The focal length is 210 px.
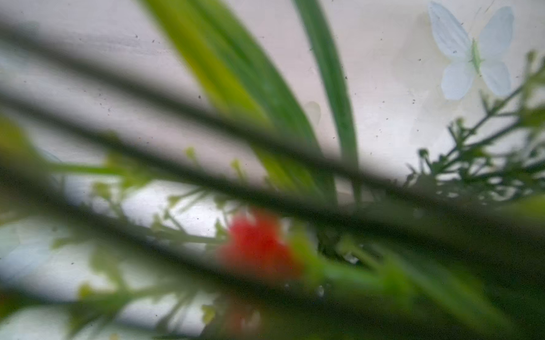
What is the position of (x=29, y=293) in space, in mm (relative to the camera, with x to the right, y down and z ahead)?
(-159, 76, 132)

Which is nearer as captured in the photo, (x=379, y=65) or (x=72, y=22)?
(x=72, y=22)

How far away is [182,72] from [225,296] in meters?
0.151

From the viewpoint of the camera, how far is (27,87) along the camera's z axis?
127 mm

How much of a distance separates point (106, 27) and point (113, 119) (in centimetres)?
5.7

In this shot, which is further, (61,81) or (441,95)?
(441,95)

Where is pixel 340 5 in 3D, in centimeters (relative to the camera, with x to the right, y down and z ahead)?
(5.4, -12.4, 16.6)

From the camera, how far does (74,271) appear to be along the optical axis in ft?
0.446

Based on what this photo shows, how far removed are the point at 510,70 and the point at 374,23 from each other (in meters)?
0.151

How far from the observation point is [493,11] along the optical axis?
0.196 metres

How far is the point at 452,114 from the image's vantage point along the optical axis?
0.194 metres

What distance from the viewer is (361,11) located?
0.559 ft

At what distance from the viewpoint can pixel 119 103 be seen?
0.138m

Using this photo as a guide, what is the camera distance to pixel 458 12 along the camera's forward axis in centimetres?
18.8

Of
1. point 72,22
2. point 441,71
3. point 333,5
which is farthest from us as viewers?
point 441,71

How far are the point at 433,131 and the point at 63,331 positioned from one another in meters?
0.322

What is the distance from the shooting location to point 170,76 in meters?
0.145

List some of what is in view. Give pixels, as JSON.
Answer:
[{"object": "red blossom", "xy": [257, 241]}]
